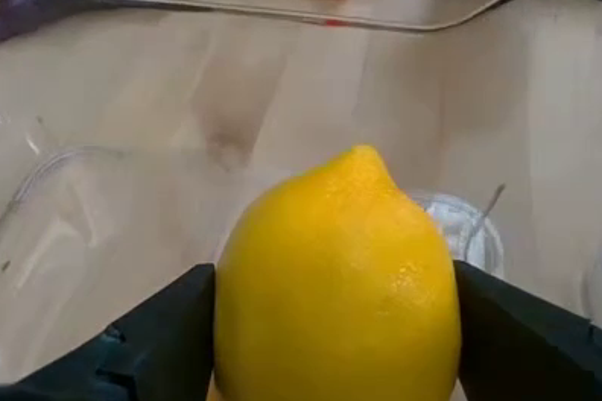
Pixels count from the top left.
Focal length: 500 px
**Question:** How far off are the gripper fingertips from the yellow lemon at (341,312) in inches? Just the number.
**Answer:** 1.1

